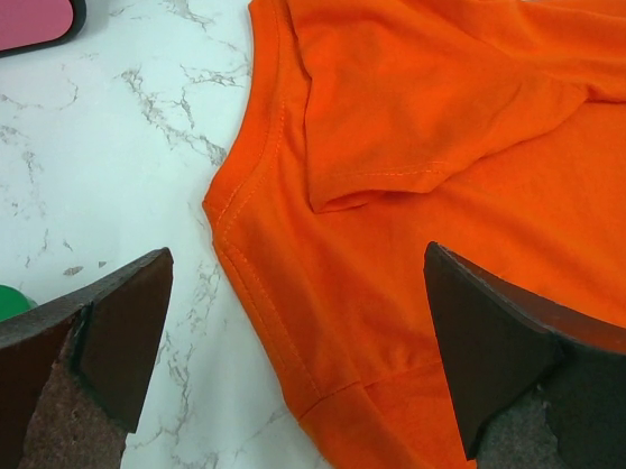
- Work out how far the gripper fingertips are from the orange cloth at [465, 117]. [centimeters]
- about 16.5 centimeters
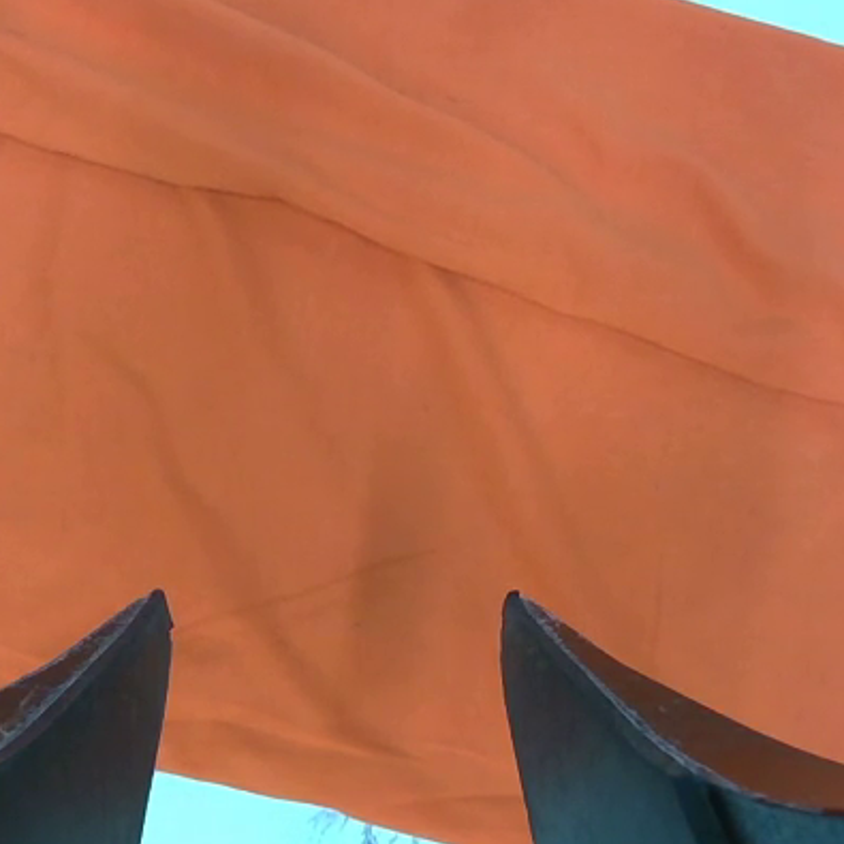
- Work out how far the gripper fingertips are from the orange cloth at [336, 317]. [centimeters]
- about 15.9 centimeters
